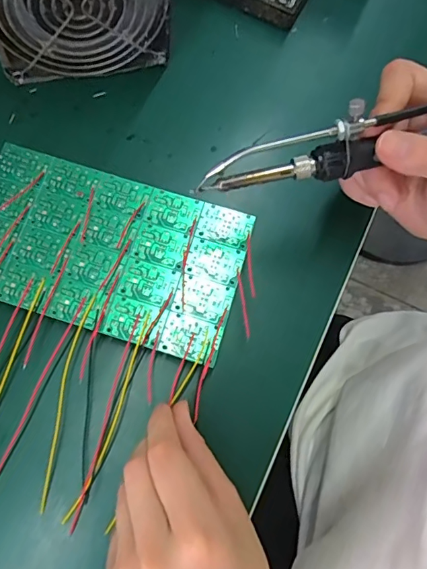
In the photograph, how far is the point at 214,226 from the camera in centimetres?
30.3

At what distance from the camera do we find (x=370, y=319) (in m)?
0.462

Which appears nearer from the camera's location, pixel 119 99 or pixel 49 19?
pixel 49 19

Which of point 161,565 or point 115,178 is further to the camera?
point 115,178

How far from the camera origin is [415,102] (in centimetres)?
26.5

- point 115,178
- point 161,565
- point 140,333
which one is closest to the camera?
point 161,565

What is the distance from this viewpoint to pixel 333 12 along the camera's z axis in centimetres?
38.6

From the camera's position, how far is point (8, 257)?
281mm

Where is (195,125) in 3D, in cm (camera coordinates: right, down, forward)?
(-1.4, -11.7, 34.4)

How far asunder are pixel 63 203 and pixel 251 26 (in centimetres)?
21.0

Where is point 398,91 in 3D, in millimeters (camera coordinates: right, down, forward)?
(97, -103, 257)

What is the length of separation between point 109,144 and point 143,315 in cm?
13.2

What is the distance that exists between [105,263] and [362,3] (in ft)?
1.033

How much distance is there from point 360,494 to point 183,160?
241 millimetres

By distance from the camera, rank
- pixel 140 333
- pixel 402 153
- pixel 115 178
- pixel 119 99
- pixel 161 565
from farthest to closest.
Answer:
pixel 119 99 > pixel 115 178 > pixel 140 333 > pixel 402 153 > pixel 161 565

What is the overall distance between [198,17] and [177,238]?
19.6 cm

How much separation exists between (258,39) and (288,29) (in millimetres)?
24

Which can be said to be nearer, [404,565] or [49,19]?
[404,565]

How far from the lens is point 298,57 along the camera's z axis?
0.372m

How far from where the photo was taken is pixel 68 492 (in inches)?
10.19

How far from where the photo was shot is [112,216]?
11.68 inches

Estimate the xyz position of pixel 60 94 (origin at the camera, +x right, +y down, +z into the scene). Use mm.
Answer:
(-113, -140, 334)

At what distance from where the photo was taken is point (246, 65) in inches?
14.25
